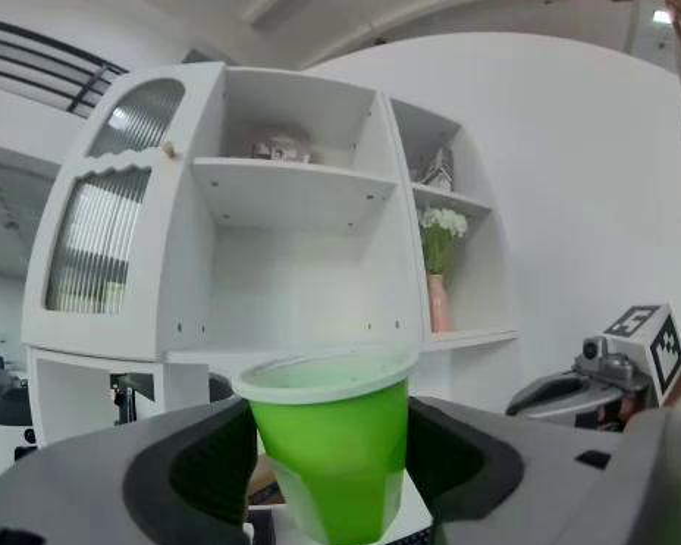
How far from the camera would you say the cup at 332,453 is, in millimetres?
Roughly 52 mm
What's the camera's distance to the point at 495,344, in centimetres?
Roughly 49.1 cm
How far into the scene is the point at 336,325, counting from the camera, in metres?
Roughly 0.560 m
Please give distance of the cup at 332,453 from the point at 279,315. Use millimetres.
Roughly 500 mm
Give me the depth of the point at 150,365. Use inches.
Roughly 8.9 in
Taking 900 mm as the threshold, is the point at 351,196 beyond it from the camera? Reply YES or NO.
NO
